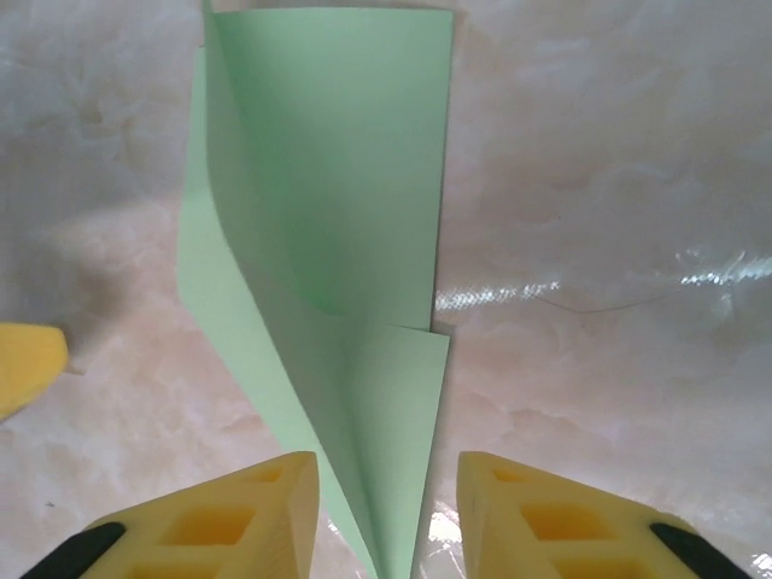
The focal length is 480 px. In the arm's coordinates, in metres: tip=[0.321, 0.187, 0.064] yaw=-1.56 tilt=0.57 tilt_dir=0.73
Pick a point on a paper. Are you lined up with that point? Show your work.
Paper: at (320, 103)
Going straight down, the gripper lands at: (457, 405)
Offset right in the image ≈ -0.045 m
Offset up in the image ≈ 0.095 m
Image right, in the arm's axes = (cos(yaw), sin(yaw)) = (cos(-1.56), sin(-1.56)) = (0.011, -1.000)
Image up, in the arm's axes = (-sin(yaw), cos(yaw)) = (1.000, 0.011)
Move = offset right × image right + offset up × image up = -0.045 × (0.011, -1.000) + 0.095 × (1.000, 0.011) = (0.095, 0.046) m
Target = tip + move = (0.321, 0.187) + (0.095, 0.046) = (0.416, 0.233) m
Length of the move = √(0.095² + 0.046²) = 0.106 m
Lined up (within 0.02 m)? 0.106 ≥ 0.02, so no
